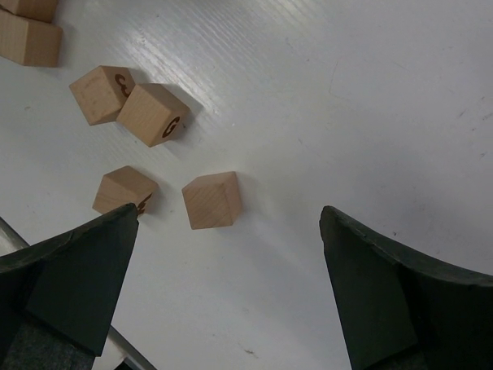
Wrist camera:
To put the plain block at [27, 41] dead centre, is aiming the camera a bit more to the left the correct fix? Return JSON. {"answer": "yes"}
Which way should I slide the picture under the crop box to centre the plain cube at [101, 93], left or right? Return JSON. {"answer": "right"}
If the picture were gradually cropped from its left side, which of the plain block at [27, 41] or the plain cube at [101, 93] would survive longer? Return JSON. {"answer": "the plain cube"}
